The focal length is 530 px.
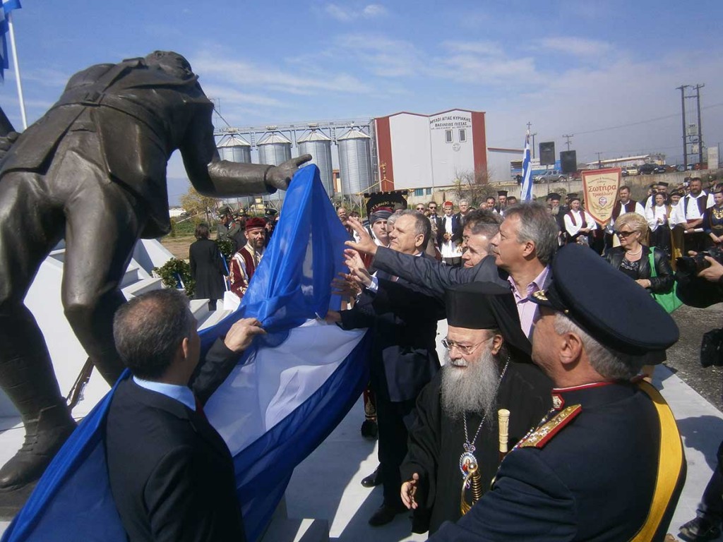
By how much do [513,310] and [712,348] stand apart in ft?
4.61

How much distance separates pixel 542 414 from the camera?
1.86m

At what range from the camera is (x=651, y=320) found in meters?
1.15

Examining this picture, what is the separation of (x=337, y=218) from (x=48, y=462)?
182 cm

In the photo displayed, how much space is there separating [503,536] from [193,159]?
2.29 meters

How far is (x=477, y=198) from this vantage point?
36.0m

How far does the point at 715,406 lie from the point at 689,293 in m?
2.02

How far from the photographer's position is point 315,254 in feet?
8.85

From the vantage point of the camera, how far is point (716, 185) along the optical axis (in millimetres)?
8602

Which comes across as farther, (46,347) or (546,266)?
(546,266)

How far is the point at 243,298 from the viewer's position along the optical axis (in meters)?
2.27

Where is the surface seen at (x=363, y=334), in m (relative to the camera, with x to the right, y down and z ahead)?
(0.01, 0.35, 2.93)

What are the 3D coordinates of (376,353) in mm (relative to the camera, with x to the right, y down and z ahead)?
(84, 460, 2953)

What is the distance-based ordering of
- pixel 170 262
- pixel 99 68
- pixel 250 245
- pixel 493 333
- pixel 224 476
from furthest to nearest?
pixel 170 262
pixel 250 245
pixel 99 68
pixel 493 333
pixel 224 476

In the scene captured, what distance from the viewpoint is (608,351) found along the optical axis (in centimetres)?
120

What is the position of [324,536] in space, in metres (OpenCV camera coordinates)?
(-0.17, 1.22, 2.44)

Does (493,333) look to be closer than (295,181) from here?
Yes

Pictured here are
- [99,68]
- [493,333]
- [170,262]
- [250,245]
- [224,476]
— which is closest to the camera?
[224,476]

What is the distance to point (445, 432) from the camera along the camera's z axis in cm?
198

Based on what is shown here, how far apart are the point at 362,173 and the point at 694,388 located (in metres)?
44.5

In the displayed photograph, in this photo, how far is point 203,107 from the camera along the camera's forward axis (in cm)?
264

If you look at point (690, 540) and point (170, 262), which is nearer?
point (690, 540)

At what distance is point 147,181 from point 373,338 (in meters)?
1.44
